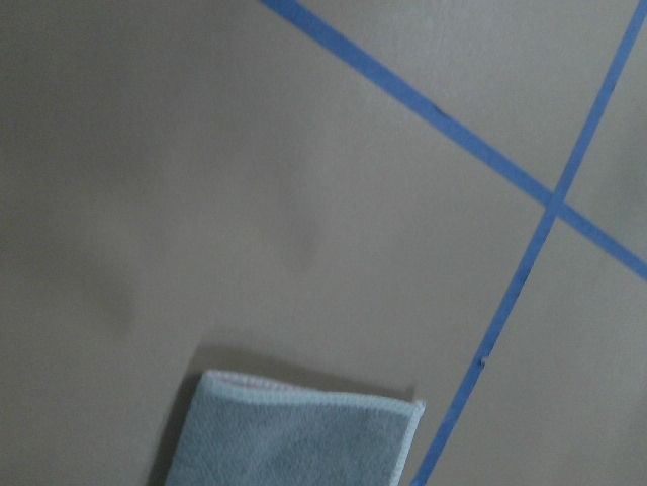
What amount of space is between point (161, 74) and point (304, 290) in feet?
0.362

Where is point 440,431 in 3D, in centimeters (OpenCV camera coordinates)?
(6.5, 10.4, 26.2)

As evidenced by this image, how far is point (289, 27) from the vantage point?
7.97 inches

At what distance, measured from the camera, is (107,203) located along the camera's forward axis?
0.609ft

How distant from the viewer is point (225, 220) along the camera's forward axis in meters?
0.203

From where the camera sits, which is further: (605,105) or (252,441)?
(605,105)

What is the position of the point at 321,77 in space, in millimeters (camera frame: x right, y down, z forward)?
(-1, -75, 211)

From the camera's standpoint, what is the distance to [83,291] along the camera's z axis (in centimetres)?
18.7

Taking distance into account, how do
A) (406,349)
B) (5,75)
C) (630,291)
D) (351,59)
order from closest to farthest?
(5,75) → (351,59) → (406,349) → (630,291)

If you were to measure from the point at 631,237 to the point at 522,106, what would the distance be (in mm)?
122

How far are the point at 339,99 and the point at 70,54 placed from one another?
10.9 cm

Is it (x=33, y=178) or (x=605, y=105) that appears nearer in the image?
(x=33, y=178)

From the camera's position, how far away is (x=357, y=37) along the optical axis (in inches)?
8.43

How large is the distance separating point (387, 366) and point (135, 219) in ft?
0.465

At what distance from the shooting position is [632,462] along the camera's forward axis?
0.333m

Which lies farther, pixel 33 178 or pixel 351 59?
pixel 351 59

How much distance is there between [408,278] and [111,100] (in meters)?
0.158

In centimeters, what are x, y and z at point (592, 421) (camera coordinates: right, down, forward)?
(17.9, 11.8, 31.1)

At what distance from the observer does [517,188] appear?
26.0 cm

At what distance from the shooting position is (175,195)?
7.66 inches

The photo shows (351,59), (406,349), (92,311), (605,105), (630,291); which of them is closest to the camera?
(92,311)

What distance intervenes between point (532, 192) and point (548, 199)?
0.53 inches

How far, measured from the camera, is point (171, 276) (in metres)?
0.198
